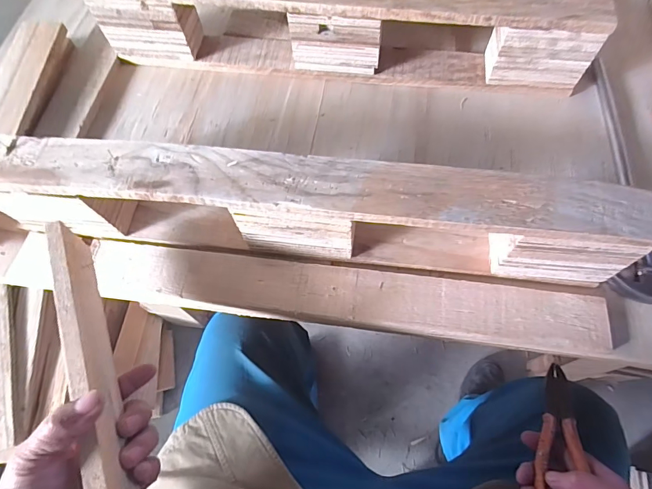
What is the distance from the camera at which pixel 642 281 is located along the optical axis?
42.7 cm

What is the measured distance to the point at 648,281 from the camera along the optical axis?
423 millimetres

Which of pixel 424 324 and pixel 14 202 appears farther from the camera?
pixel 14 202

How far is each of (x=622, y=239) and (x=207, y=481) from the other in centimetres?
46.2

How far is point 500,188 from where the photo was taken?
36.8cm

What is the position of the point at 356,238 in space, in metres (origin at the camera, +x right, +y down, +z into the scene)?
(0.036, -0.007, 0.471)

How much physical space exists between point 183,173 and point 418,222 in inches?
8.85

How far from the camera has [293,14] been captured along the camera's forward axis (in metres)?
0.517

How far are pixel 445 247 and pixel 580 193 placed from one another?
0.146 metres

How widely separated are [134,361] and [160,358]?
0.065 metres

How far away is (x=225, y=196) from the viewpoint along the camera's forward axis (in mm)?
381

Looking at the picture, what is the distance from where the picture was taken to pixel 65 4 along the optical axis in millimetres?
730

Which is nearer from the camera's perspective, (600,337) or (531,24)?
(600,337)

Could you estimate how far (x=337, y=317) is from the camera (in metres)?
0.435

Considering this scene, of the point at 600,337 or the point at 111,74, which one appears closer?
the point at 600,337

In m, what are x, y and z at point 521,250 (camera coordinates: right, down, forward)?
(0.190, 0.006, 0.387)

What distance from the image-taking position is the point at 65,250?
0.388 meters

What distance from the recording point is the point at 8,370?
35.71 inches

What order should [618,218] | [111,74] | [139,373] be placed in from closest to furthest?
[618,218] → [139,373] → [111,74]

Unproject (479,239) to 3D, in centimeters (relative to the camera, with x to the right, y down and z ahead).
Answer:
(17.9, -0.6, 46.3)

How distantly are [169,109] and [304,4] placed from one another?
0.241 metres

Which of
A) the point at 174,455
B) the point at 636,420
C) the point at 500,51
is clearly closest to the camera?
the point at 174,455

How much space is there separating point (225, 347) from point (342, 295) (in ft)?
0.663
